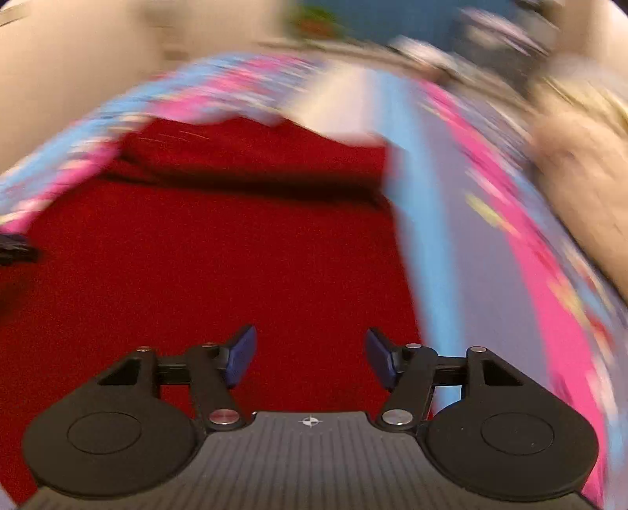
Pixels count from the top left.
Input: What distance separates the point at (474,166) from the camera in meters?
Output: 0.514 metres
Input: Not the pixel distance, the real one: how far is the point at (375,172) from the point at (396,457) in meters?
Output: 0.302 metres
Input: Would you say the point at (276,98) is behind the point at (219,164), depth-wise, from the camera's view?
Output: Yes
